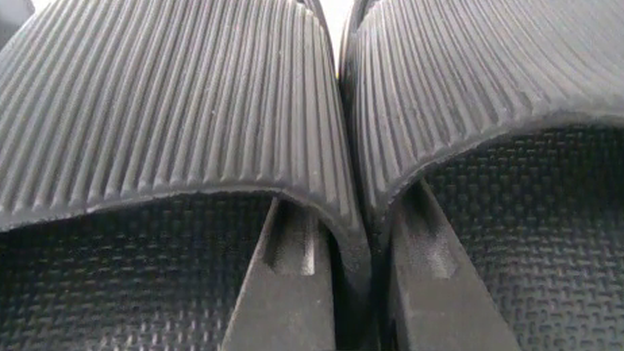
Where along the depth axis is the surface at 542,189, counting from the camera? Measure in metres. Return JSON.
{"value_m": 0.130}
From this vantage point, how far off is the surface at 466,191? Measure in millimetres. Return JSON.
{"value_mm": 122}
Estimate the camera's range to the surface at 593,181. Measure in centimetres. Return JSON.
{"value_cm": 13.0}
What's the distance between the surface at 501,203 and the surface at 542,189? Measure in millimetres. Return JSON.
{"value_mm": 17}
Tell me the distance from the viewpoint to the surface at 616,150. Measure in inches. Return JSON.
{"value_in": 5.2}
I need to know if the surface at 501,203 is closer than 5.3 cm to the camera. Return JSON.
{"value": false}
